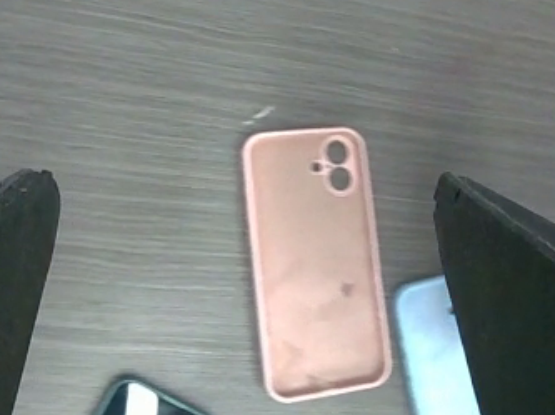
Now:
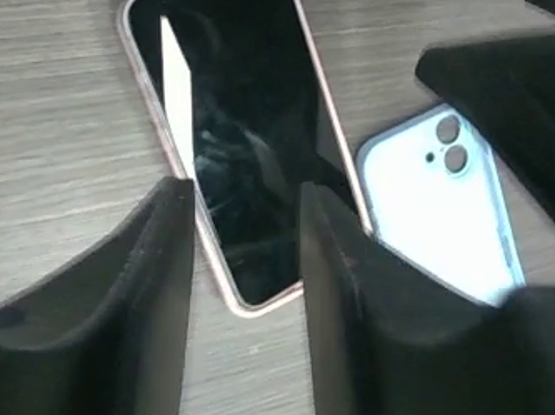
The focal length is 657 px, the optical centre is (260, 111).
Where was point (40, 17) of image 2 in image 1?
[186, 146]
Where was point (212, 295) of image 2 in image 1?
[264, 384]
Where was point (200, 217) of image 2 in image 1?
[268, 310]
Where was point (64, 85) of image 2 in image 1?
[191, 195]
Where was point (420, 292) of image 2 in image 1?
on the gripper
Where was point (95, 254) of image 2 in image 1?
on the gripper
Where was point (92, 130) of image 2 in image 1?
[203, 230]
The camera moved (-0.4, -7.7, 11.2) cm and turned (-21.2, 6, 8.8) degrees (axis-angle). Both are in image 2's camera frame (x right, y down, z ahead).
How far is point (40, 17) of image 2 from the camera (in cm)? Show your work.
Same point in image 1: (186, 146)
Lens distortion: small
Without the rotation = (186, 146) rotated by (21.2, -6, -8.8) degrees = (96, -88)
Parallax in y = -88 - 17 = -105 px
Pixels from centre = -88 - 111 = -199 px
Depth = (focal length * move down - pixels from centre * move ahead) / parallax = (657 * (-7.7) - (-199) * 11.2) / (-105) = (-5058.9 - (-2228.8)) / (-105) = -2830.1 / (-105) = 27.0 cm
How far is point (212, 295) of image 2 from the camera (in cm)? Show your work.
Same point in image 1: (264, 384)
Lens distortion: small
Without the rotation = (264, 384) rotated by (21.2, -6, -8.8) degrees = (218, 129)
Parallax in y = 129 - 295 = -166 px
Pixels from centre = 129 - 111 = 18 px
Depth = (focal length * move down - pixels from centre * move ahead) / parallax = (657 * (-7.7) - 18 * 11.2) / (-166) = (-5058.9 - 201.6) / (-166) = -5260.5 / (-166) = 31.7 cm
